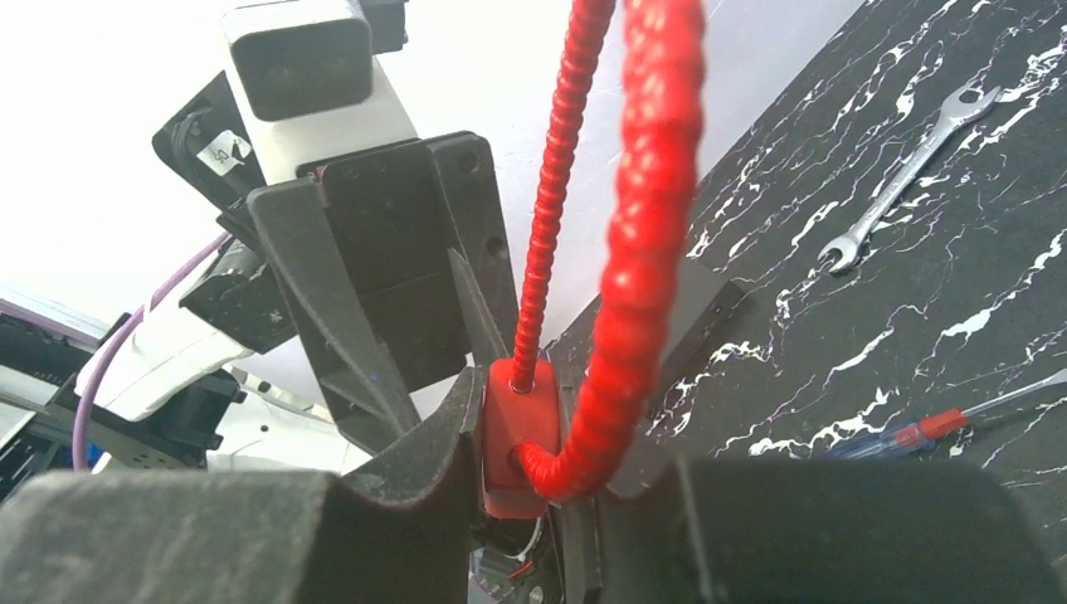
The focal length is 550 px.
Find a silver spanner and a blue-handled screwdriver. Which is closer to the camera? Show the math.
Silver spanner: at (961, 112), depth ≈ 42.9 cm
Blue-handled screwdriver: at (891, 443), depth ≈ 33.5 cm
Depths: 33.5 < 42.9
Closer to the camera: blue-handled screwdriver
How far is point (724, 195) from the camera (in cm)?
63.0
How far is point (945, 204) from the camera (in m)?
0.402
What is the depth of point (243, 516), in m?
0.034
